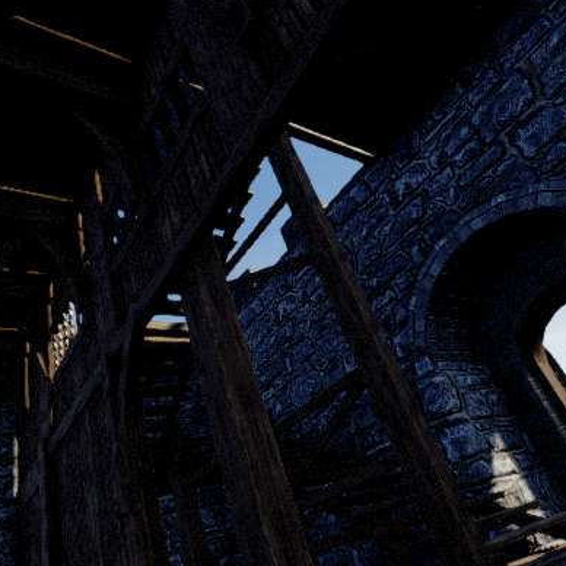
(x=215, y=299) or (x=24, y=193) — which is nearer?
(x=215, y=299)

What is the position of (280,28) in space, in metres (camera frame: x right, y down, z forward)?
(-0.03, -1.69, 3.17)

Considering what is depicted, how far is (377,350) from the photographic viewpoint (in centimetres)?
474

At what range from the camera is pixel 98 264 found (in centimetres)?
567

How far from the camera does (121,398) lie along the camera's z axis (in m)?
4.53

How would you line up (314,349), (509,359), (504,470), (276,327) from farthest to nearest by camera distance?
1. (276,327)
2. (314,349)
3. (509,359)
4. (504,470)

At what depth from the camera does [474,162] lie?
6.73 meters

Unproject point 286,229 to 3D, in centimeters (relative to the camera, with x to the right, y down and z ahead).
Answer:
(5, -138, 1234)

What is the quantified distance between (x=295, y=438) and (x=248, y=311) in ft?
10.1

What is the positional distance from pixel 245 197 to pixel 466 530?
496 centimetres

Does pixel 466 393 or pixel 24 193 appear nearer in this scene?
pixel 24 193

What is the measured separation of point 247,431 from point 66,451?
4.13 metres

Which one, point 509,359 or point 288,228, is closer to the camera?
point 509,359

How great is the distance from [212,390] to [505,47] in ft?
20.0

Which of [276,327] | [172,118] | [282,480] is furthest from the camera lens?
[276,327]

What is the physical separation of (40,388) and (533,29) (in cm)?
899

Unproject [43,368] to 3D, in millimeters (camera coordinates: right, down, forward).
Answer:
(-3774, 1340, 7003)

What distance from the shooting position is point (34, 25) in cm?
473

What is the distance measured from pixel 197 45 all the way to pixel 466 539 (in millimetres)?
4668

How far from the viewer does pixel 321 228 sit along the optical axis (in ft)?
18.3

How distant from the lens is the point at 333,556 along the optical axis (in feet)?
25.9

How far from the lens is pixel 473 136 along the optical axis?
6.79 meters

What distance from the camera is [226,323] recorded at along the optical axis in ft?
12.2
